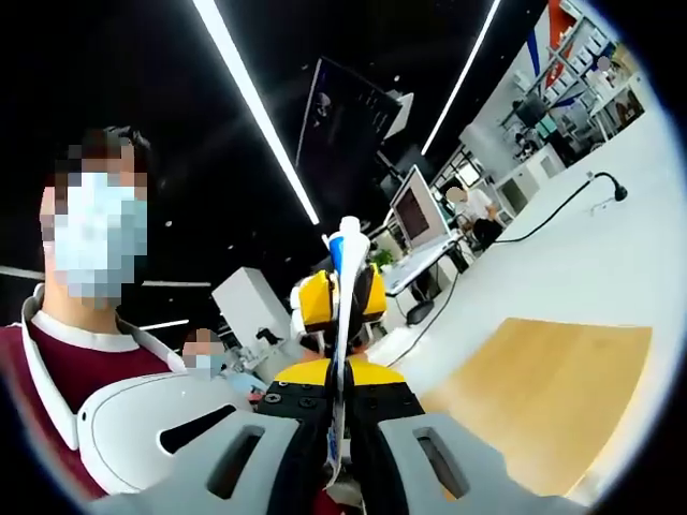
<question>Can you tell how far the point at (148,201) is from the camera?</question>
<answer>199.5 centimetres</answer>
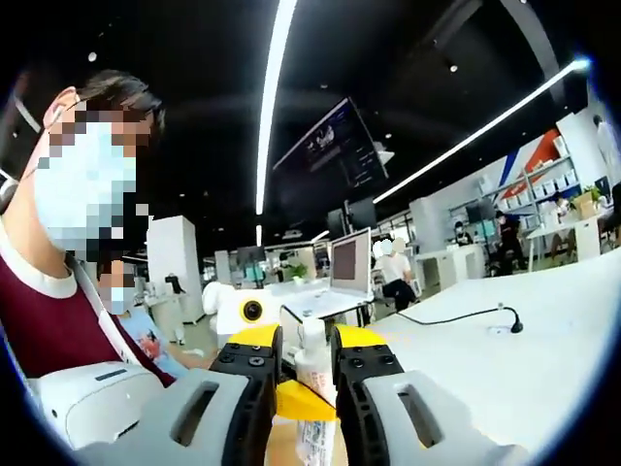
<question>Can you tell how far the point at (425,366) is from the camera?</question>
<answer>31.7 centimetres</answer>
